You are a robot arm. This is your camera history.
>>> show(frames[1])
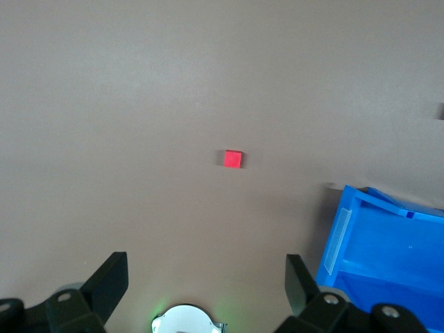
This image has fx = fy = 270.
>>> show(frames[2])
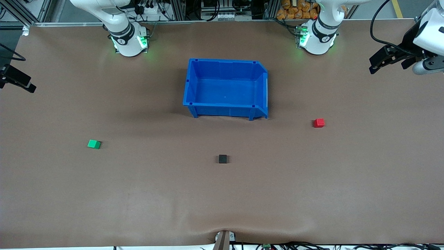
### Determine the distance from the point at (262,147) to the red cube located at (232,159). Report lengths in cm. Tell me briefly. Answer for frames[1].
Estimated: 7.6 cm.

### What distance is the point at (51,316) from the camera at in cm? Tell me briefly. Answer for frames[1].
9.4 cm.

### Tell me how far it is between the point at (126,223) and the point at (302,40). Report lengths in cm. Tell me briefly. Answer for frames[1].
59.1 cm

